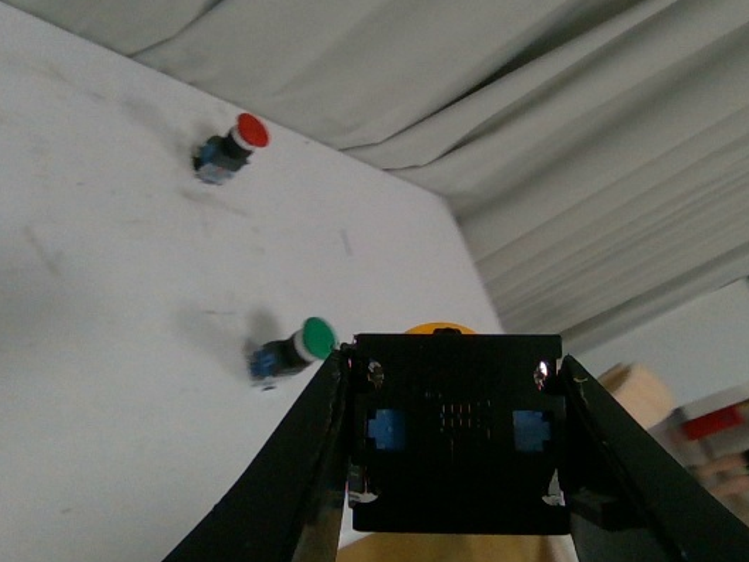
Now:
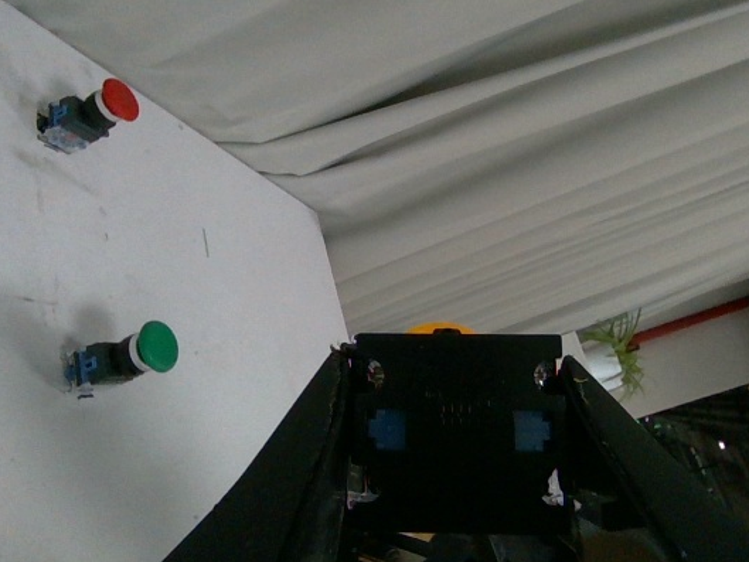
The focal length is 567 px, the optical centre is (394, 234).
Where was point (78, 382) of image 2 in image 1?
[261, 377]
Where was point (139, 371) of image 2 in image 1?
[307, 362]
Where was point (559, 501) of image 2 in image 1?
on the gripper
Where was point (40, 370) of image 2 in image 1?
[230, 369]
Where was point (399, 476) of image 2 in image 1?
moved
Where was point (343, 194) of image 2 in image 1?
[466, 176]
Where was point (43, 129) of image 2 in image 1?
[198, 168]
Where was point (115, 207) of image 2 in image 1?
[265, 224]
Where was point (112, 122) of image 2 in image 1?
[249, 151]
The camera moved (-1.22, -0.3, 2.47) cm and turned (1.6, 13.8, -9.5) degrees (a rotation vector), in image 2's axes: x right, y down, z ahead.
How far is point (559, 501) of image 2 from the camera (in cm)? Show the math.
Same point in image 1: it moves with the camera, so can't triangulate
Depth by eye: about 8.4 cm
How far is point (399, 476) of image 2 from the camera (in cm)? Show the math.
Same point in image 1: it moved, so can't triangulate
Depth by eye: about 8.5 cm
